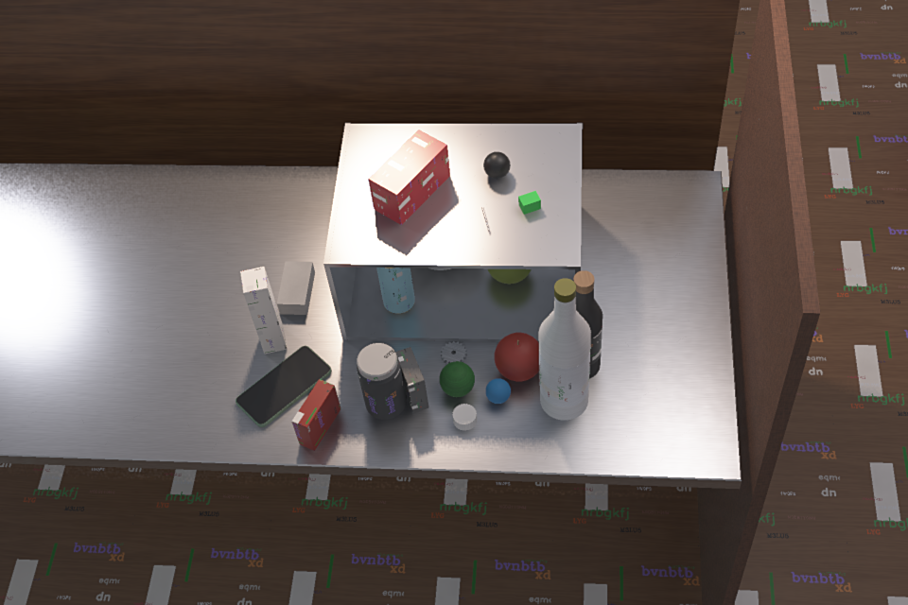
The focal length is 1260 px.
The estimated depth of the cap near x=464, y=417 from the camera is 6 ft.
The picture puts the ball near x=497, y=164 at a depth of 6 ft.
The picture puts the box near x=263, y=309 at a depth of 6 ft.
Of the pair the point at x=490, y=491 and the jar near x=381, y=381, the one farther out is the point at x=490, y=491.
